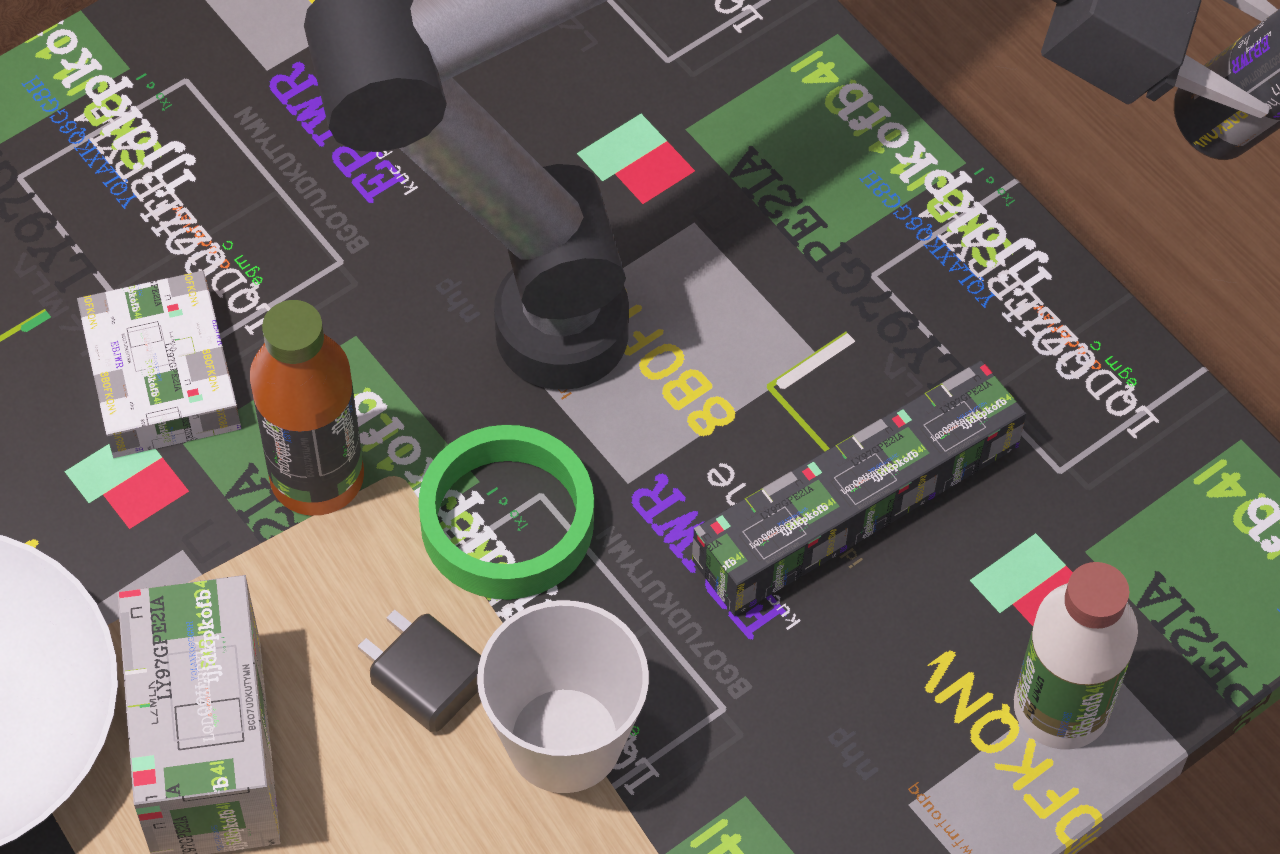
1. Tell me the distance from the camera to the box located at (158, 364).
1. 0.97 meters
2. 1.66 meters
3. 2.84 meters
2. 1.66 meters
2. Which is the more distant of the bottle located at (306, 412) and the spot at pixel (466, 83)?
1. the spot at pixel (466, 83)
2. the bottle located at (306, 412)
1. the spot at pixel (466, 83)
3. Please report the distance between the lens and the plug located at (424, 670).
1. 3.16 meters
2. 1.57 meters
2. 1.57 meters
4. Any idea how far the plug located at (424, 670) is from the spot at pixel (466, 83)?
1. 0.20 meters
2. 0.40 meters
2. 0.40 meters
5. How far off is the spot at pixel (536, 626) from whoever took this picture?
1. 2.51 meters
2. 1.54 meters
2. 1.54 meters
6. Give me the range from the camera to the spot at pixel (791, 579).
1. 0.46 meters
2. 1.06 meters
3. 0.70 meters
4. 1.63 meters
4. 1.63 meters
